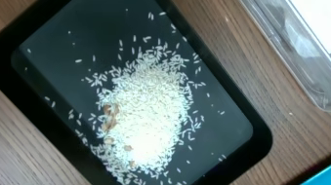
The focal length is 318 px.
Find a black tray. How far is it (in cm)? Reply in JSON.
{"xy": [2, 61], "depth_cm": 34.4}
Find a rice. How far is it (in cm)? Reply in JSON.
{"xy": [143, 114], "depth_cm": 36.8}
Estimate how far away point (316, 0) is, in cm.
32.9
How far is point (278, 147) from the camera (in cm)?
39.1
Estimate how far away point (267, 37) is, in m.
0.36
